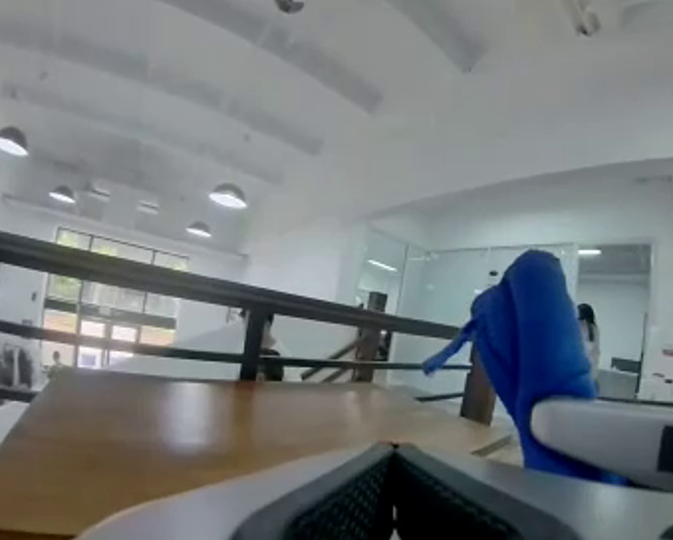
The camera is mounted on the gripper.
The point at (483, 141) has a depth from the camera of 2.19 m.
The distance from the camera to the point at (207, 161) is 5.13 m.
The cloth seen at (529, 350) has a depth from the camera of 0.12 m.
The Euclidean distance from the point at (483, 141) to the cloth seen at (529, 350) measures 2.58 m.
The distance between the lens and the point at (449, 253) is 4.54 m.
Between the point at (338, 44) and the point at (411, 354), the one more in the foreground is the point at (338, 44).
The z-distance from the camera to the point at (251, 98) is 3.80 m.
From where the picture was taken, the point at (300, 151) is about 4.68 m away.
